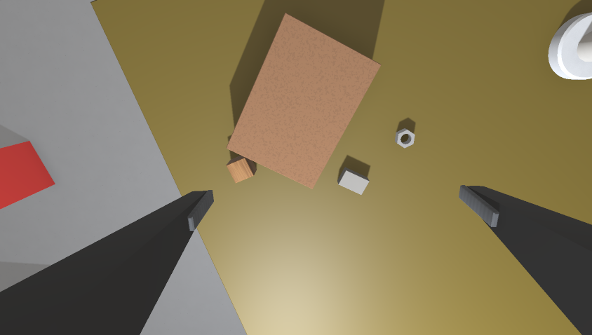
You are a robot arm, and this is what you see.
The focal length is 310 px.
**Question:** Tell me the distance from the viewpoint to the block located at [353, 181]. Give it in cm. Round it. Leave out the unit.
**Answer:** 50

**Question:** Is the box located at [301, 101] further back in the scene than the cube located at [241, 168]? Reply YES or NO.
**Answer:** NO.

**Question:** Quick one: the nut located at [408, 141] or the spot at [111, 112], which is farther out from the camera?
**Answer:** spot at [111, 112]

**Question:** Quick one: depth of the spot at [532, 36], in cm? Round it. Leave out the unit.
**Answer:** 44

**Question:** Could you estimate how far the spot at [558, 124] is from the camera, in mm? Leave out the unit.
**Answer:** 478

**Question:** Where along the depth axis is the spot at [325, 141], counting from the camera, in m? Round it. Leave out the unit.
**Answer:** 0.43

